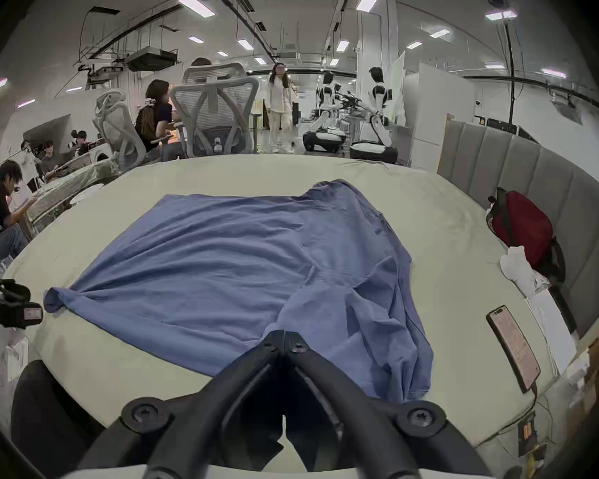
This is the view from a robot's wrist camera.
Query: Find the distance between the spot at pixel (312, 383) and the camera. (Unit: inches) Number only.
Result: 2.5
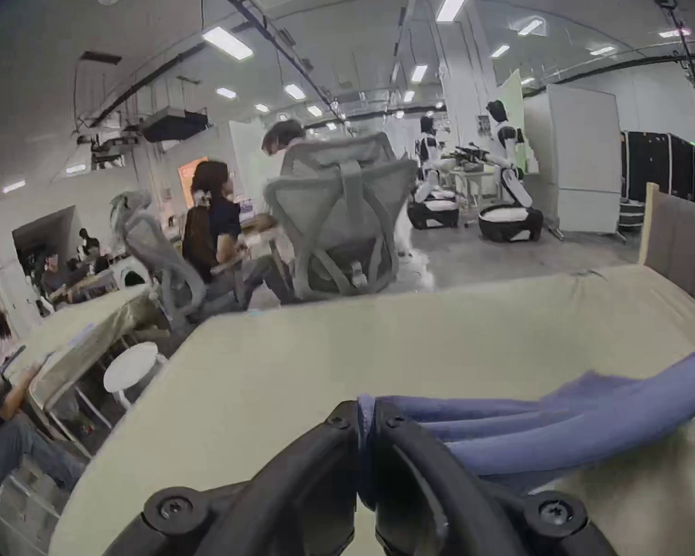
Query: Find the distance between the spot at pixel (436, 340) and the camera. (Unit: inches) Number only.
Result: 24.8
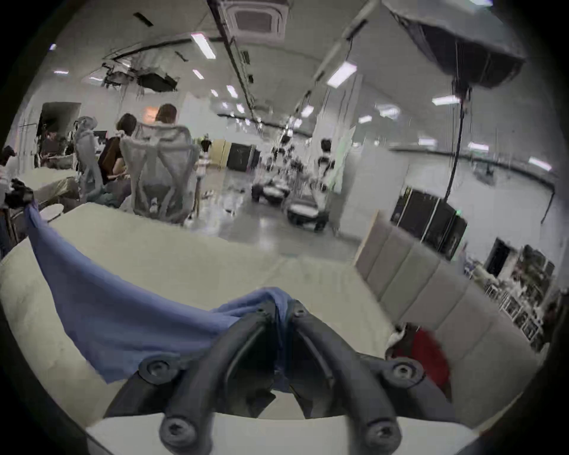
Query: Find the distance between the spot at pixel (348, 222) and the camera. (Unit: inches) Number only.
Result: 115.1
